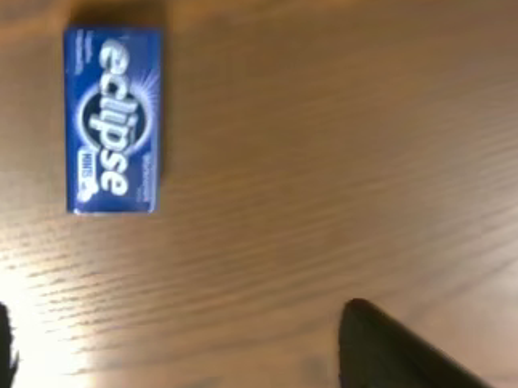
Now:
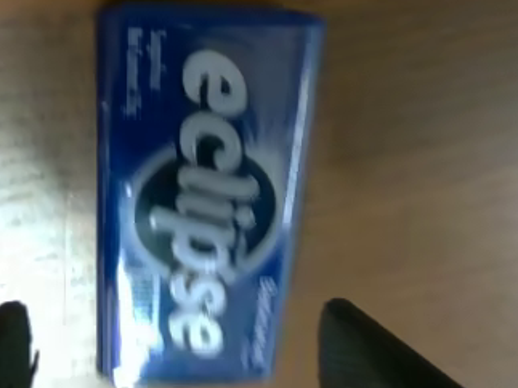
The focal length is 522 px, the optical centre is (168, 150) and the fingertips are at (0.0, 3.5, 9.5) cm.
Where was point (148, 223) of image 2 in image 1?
[88, 125]
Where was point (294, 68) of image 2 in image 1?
[148, 51]
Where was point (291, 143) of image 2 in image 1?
[149, 86]
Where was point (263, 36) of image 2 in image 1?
[133, 38]
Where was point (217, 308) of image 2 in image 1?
[123, 168]
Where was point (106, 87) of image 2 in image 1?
[67, 63]
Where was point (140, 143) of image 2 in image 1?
[82, 86]
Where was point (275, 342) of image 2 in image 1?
[153, 188]
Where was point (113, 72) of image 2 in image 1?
[70, 57]
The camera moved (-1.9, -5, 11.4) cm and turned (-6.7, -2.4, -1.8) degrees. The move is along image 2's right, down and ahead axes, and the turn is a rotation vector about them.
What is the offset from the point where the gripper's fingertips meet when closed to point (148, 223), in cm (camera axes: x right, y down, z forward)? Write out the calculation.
Same point in image 1: (88, 125)
Lens distortion: small
Without the rotation = (88, 125) rotated by (6.7, 2.4, 1.8) degrees = (111, 61)
Parallax in y = 61 - 223 = -162 px
Pixels from centre = 61 - 150 = -89 px
Depth = (focal length · move down - pixels from centre · move ahead) / parallax = (522 · (-5) - (-89) · 11.4) / (-162) = (-2610 - (-1014.6)) / (-162) = -1595.4 / (-162) = 9.8 cm
Right of the camera = (x - centre x) · depth / focal length = (148 - 168) · 9.8 / 522 = -0.4 cm
Down from the camera = (y - centre y) · depth / focal length = (223 - 150) · 9.8 / 522 = 1.4 cm
Offset = (right, down, depth) - fingertips = (-0.4, 1.4, 9.8) - (0.0, 3.5, 9.5) = (-0.4, -2.1, 0.3) cm
Would closing now pinch that exact spot? maybe
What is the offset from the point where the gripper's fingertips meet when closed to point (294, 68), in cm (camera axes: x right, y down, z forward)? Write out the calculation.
Same point in image 1: (148, 51)
Lens distortion: small
Without the rotation = (148, 51) rotated by (6.7, 2.4, 1.8) degrees = (174, -14)
Parallax in x = 174 - 294 = -120 px
Pixels from centre = 174 - 168 = 6 px
Depth = (focal length · move right - pixels from centre · move ahead) / parallax = (522 · (-1.9) - 6 · 11.4) / (-120) = (-991.8 - 68.4) / (-120) = -1060.2 / (-120) = 8.8 cm
Right of the camera = (x - centre x) · depth / focal length = (294 - 168) · 8.8 / 522 = 2.1 cm
Down from the camera = (y - centre y) · depth / focal length = (68 - 150) · 8.8 / 522 = -1.4 cm
Offset = (right, down, depth) - fingertips = (2.1, -1.4, 8.8) - (0.0, 3.5, 9.5) = (2.1, -4.9, -0.7) cm
Would closing now pinch that exact spot? no
